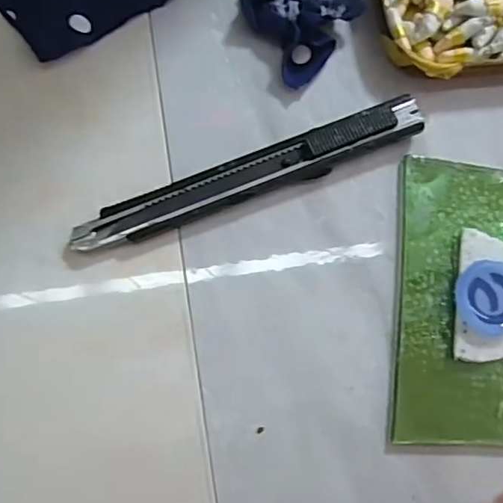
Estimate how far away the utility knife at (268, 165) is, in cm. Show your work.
Opposite edges: (67, 247), (422, 114)
Actual span across the view ≈ 13.9 cm
Apparent span = √((422 − 67)² + (247 − 114)²) = 379 px
Focal length ≈ 530 px
Depth = focal length × actual span ÷ apparent span = 530 × 13.9 ÷ 379 = 19.4 cm
